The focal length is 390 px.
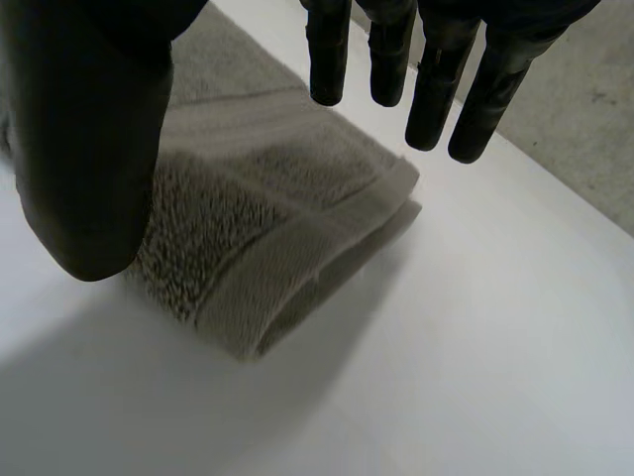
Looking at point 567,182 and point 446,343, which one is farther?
point 567,182

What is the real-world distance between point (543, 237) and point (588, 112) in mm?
261

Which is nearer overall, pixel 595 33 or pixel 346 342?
pixel 346 342

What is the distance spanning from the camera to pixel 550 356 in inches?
9.29

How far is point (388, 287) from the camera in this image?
210 millimetres

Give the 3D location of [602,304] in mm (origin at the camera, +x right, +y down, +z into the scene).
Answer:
(236, 57, 316)

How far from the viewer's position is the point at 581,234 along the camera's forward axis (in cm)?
41.9

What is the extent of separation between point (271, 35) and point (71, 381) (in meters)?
0.374

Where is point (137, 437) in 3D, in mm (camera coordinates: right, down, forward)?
(-54, 63, 119)

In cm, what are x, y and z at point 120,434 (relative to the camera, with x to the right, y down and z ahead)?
(-5.9, 6.1, 11.8)

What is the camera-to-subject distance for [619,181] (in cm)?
51.4

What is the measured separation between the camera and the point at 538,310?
10.43 inches

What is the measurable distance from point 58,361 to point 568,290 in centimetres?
33.7

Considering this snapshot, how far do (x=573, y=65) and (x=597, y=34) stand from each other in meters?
0.039

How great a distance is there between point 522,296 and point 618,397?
8.0 cm

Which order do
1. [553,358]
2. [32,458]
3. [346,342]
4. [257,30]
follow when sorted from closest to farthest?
1. [32,458]
2. [346,342]
3. [553,358]
4. [257,30]

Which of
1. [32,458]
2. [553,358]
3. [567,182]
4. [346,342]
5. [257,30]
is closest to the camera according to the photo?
[32,458]

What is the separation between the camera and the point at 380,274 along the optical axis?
0.213 metres

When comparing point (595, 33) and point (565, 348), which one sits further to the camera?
point (595, 33)

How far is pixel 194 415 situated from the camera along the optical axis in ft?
0.427

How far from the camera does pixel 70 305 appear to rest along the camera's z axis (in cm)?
13.1

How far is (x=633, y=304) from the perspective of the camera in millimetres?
343
